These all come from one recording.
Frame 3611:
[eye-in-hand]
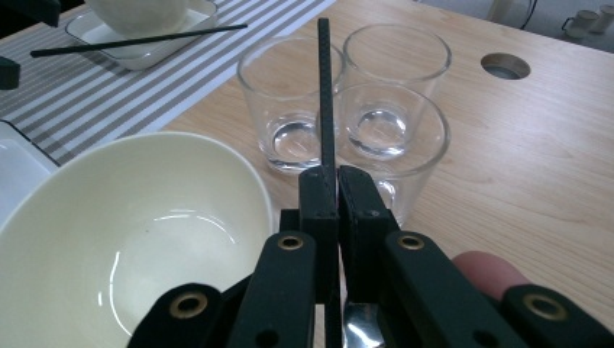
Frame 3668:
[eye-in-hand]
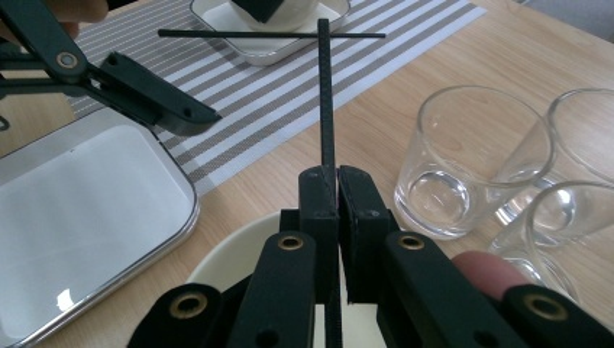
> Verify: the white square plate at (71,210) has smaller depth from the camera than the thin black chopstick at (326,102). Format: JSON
{"estimate": false}
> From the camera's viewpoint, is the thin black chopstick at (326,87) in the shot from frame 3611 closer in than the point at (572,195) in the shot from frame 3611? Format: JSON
{"estimate": true}
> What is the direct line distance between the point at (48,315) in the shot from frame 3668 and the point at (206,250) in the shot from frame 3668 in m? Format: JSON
{"estimate_m": 0.104}
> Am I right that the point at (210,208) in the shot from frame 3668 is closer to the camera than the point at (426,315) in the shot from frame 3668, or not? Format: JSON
{"estimate": false}
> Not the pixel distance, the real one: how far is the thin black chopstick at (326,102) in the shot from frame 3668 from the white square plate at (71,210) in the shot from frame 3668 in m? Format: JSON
{"estimate_m": 0.229}
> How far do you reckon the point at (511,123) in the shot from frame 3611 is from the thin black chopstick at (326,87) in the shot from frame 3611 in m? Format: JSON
{"estimate_m": 0.241}
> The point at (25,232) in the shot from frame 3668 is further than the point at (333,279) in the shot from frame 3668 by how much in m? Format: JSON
{"estimate_m": 0.150}
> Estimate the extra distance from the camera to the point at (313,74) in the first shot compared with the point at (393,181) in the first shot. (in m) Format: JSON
{"estimate_m": 0.109}
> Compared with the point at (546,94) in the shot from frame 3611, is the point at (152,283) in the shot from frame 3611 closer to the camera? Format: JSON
{"estimate": true}
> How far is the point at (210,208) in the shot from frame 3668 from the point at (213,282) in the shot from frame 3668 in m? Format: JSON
{"estimate_m": 0.118}
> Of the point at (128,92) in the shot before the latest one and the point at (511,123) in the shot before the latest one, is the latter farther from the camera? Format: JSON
{"estimate": false}
